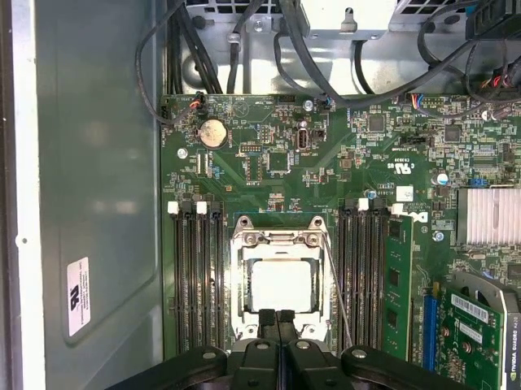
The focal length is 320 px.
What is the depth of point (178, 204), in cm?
23.1
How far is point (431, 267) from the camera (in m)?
0.247
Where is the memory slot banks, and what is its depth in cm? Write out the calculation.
Location: (197, 277)
Endpoints: (175, 278), (223, 278)
Span in pixels = 223 − 175 = 48 px
Actual span ≈ 3.6 cm
Depth = focal length × actual span / span in pixels = 320 × 3.6 / 48 = 24.0 cm
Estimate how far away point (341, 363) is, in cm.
10.7
